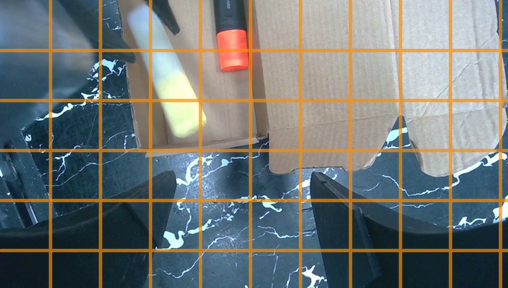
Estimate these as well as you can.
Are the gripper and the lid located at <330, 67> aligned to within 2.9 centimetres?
no
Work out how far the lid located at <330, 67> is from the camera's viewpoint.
roughly 17.3 centimetres
